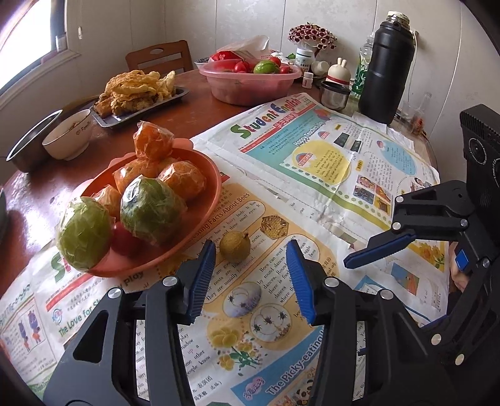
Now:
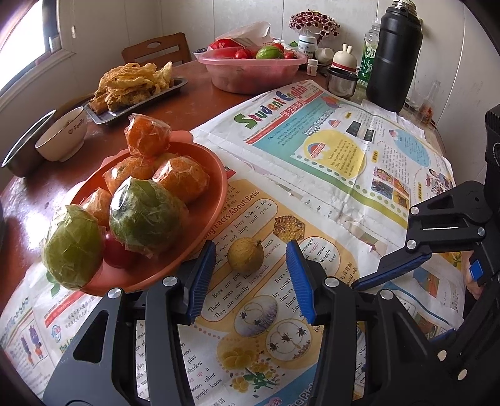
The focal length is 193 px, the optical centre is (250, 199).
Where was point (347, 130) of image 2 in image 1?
[335, 141]
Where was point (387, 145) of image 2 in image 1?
[373, 155]
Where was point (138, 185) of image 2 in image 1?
[148, 182]
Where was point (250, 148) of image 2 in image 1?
[244, 156]
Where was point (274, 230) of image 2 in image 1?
[261, 227]
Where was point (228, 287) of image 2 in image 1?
[219, 274]
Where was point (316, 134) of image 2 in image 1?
[305, 144]
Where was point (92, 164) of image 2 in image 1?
[98, 164]
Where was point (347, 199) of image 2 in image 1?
[329, 203]
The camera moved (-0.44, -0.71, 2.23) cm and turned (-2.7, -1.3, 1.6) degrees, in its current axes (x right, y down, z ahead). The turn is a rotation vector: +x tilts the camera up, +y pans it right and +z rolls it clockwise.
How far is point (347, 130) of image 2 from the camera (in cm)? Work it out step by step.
In image 1: (335, 141)
Lens distortion: too large to triangulate
Estimated depth ≈ 23.6 cm
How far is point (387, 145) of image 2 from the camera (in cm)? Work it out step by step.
In image 1: (373, 155)
Lens distortion: too large to triangulate
Estimated depth ≈ 22.1 cm
